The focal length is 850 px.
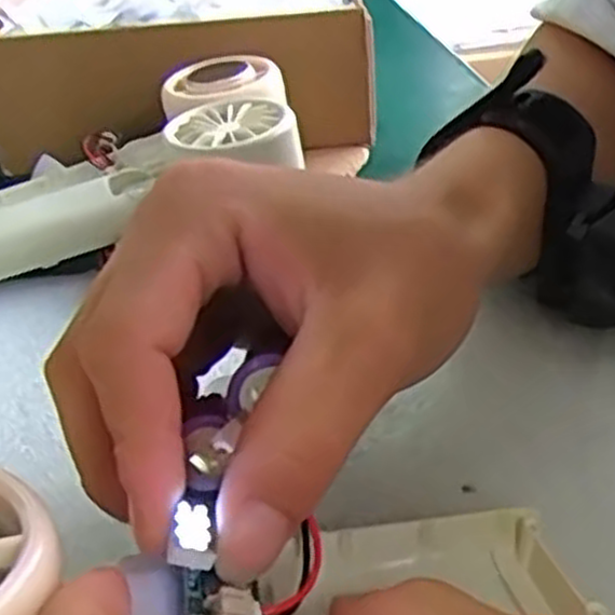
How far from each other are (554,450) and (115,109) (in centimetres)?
30.0

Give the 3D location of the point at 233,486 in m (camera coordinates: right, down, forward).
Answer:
(-0.014, 0.034, 0.161)

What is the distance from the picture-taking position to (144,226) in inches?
6.88

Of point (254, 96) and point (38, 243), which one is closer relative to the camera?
point (38, 243)

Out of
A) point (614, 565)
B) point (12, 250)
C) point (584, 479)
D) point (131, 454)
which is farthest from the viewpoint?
point (12, 250)

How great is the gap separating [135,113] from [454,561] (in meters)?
0.320

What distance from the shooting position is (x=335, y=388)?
17.0cm

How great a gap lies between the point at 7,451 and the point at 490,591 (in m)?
0.142

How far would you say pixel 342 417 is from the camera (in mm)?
170

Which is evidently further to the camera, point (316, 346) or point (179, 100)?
point (179, 100)

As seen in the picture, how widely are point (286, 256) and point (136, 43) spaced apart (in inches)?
10.86

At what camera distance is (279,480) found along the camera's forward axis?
0.538ft

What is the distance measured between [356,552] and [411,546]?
14 mm

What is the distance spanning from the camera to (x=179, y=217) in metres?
0.176

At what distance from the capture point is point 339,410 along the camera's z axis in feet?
0.557

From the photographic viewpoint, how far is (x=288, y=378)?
172 millimetres

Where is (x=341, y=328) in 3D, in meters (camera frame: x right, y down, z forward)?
(0.007, 0.004, 0.174)

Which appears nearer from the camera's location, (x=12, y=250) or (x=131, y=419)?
(x=131, y=419)

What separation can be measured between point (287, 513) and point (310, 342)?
0.034 m

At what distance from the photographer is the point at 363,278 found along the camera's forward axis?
0.179m

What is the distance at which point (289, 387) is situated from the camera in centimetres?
17.1

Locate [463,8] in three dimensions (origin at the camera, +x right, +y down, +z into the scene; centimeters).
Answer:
(32.9, -63.2, 177.9)

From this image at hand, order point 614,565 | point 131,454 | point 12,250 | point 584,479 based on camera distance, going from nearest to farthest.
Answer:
1. point 131,454
2. point 614,565
3. point 584,479
4. point 12,250
